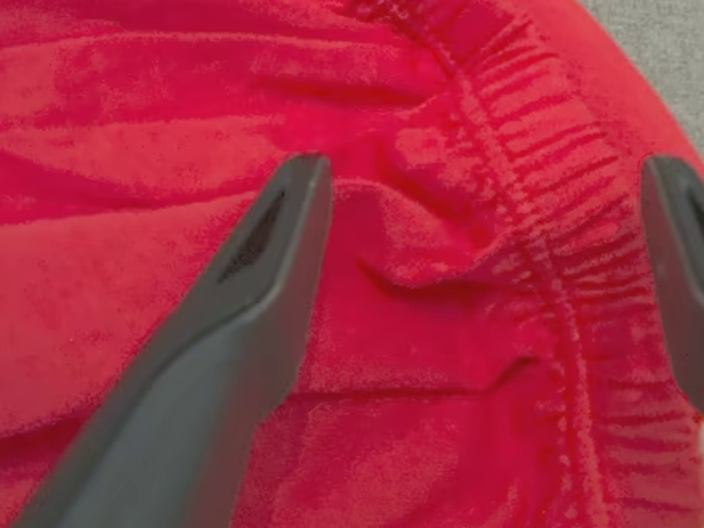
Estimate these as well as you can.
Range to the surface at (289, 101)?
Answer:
roughly 12.7 cm
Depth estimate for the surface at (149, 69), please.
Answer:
roughly 12.7 cm
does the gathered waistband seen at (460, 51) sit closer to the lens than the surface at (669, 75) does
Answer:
yes
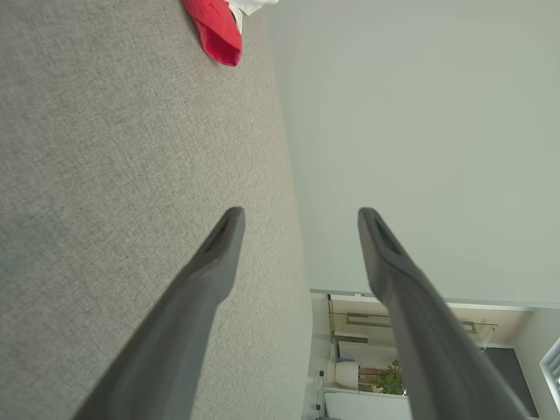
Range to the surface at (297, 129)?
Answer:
roughly 71.7 cm
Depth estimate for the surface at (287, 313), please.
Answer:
roughly 39.3 cm
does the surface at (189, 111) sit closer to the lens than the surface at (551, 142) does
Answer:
yes
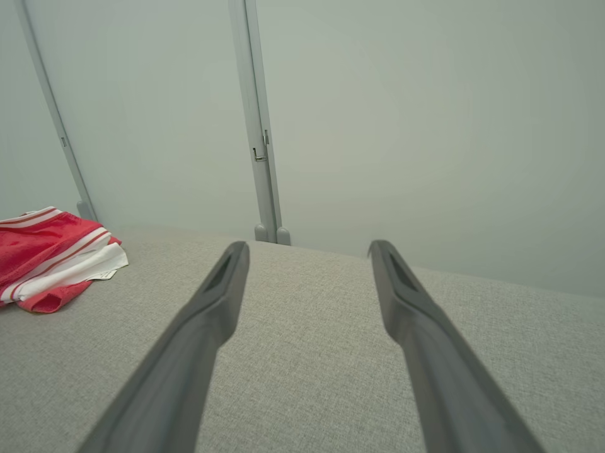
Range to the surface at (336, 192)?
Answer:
roughly 66.8 cm
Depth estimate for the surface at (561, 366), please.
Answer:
roughly 21.5 cm
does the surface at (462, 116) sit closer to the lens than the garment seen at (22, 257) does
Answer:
no
